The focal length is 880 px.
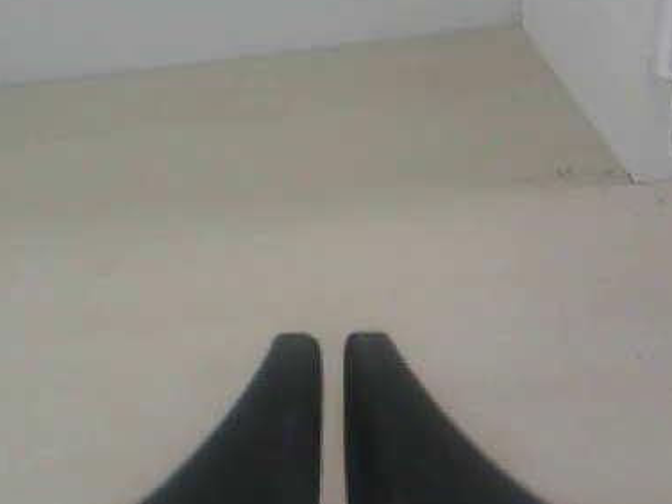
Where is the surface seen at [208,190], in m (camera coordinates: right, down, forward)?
(-0.074, -0.036, 0.506)

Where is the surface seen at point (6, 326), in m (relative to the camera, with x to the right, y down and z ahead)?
(-0.157, 0.035, 0.425)

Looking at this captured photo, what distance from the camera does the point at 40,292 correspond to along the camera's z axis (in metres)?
0.445

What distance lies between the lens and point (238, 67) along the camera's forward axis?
64.5 centimetres

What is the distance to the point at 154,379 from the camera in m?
0.384

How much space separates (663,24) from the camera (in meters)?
0.413

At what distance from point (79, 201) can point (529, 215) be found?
0.844 feet

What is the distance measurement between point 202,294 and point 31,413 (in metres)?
0.095

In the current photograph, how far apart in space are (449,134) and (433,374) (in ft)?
0.664

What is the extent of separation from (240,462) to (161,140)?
491mm

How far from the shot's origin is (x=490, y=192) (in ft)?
1.549

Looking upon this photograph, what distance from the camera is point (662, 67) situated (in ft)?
1.385

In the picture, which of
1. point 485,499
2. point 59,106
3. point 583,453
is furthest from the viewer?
point 59,106

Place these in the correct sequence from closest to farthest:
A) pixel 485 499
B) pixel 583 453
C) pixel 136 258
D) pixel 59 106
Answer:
pixel 485 499 → pixel 583 453 → pixel 136 258 → pixel 59 106

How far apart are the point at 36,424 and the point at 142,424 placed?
45mm

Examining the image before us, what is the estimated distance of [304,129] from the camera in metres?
0.553

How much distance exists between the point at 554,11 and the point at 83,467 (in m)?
0.401

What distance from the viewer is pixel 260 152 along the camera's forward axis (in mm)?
534

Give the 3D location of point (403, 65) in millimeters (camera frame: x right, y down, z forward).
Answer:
(48, -132, 616)

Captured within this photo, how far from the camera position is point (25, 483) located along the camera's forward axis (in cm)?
34.5

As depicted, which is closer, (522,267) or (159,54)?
(522,267)

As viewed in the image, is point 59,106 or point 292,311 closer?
point 292,311
